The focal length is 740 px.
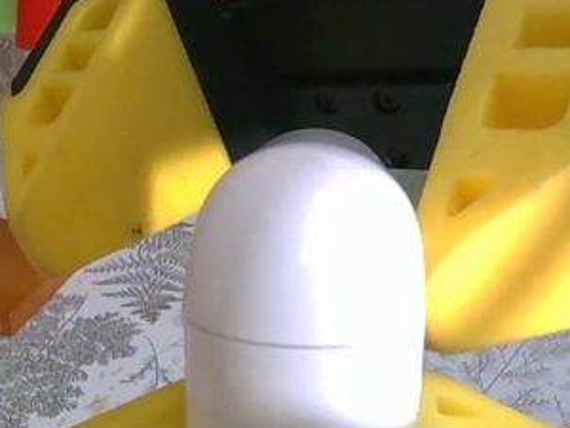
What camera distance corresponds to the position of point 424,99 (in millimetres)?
162

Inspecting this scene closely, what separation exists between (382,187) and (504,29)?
0.154ft

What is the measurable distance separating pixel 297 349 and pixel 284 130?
0.437 feet

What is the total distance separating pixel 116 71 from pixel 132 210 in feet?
0.091

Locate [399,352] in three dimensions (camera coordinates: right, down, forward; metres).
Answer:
(0.010, 0.011, 0.063)

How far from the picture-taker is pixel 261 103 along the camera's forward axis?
0.186 metres

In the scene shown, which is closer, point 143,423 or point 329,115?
point 143,423

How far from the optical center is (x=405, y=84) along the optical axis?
163 mm

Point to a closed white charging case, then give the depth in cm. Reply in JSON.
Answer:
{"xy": [303, 356], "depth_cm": 5.9}

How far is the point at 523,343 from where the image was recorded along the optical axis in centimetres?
55.0

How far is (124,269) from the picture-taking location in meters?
0.597

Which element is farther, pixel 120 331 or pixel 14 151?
pixel 120 331

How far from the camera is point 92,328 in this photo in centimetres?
52.3

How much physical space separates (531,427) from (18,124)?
110mm

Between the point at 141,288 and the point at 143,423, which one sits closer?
the point at 143,423

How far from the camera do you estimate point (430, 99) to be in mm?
161

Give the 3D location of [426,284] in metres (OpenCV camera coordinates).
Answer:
(0.016, 0.008, 0.086)

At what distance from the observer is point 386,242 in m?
0.062
